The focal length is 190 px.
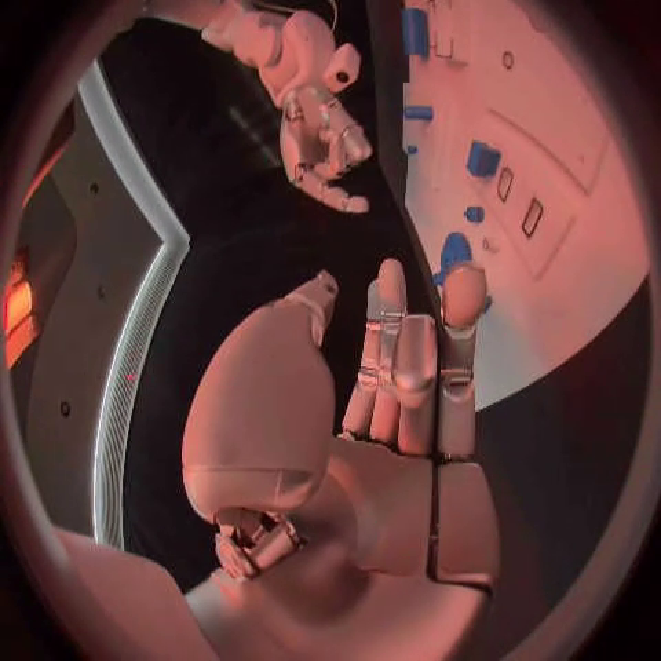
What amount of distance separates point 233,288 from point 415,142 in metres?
1.078

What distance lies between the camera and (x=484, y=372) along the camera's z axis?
17.8 centimetres

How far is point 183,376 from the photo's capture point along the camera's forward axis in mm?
804

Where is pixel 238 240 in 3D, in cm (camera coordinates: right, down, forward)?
(-73.1, -55.1, 126.3)

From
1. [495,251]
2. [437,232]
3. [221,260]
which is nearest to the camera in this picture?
[495,251]

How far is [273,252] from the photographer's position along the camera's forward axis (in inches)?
42.60

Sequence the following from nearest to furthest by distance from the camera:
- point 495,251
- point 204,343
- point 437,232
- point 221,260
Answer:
point 495,251
point 437,232
point 204,343
point 221,260

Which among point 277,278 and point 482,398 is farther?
point 277,278

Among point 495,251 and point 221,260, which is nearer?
point 495,251

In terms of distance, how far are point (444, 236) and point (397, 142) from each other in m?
0.276

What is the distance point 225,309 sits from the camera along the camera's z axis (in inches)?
37.71

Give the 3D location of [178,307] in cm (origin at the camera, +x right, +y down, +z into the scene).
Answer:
(-115.4, -13.0, 109.2)

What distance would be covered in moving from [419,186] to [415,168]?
1.28 inches

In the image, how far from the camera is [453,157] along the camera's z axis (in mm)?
160

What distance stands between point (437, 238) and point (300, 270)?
2.554ft

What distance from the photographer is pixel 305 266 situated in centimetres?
96.4

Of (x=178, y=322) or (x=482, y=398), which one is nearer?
(x=482, y=398)

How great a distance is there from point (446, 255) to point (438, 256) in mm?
76

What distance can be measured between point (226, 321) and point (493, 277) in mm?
1069

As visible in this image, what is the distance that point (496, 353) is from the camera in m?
0.154

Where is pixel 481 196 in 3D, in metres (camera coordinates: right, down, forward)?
(0.148, -0.108, 0.133)

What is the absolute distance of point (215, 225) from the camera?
5.074 feet

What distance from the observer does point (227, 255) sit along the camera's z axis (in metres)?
1.206
